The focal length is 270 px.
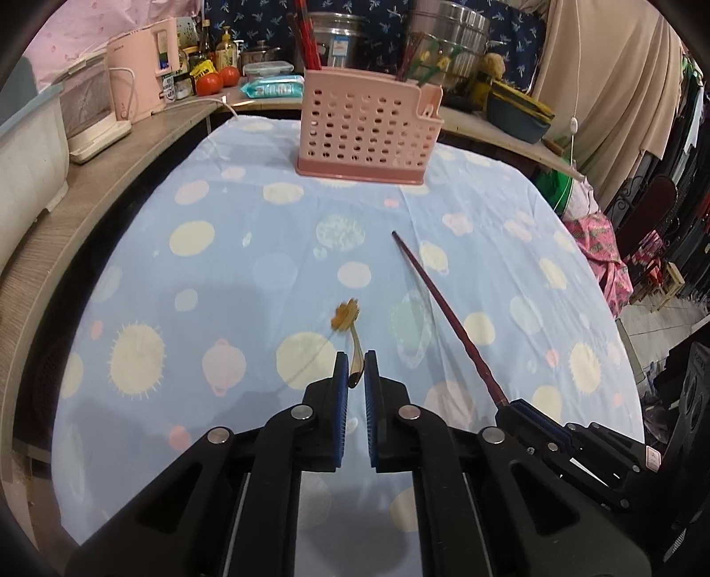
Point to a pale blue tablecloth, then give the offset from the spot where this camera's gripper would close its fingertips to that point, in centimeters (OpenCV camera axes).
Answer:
(221, 275), offset (-12.1, -4.6, 9.5)

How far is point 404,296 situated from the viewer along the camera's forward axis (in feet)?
0.793

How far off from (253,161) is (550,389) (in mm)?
457

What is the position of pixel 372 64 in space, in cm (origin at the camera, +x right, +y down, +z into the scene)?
(6.9, -95.3, 87.7)

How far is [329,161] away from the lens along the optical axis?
0.330 metres

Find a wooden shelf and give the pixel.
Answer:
(132, 142)

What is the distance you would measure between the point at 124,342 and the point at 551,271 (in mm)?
490

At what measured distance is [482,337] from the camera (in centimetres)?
22.7

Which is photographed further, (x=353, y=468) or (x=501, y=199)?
(x=501, y=199)

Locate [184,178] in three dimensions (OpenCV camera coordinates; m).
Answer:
(-0.239, -0.153, 0.303)

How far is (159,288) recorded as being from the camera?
0.206 meters

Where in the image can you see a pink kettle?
(142,71)

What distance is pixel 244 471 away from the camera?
0.062m

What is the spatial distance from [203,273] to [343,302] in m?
0.132

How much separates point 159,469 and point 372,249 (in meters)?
0.271

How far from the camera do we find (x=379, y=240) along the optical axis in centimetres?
27.9

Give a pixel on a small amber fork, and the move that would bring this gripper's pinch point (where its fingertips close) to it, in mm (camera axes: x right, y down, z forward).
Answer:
[349,321], offset (-5, -8, 88)

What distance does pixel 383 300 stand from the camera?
9.28 inches

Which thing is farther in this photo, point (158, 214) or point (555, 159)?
point (555, 159)

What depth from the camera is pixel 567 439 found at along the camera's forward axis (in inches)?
4.32

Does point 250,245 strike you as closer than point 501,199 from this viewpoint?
Yes

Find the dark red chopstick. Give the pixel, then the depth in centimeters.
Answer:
(443, 310), 23.7 centimeters
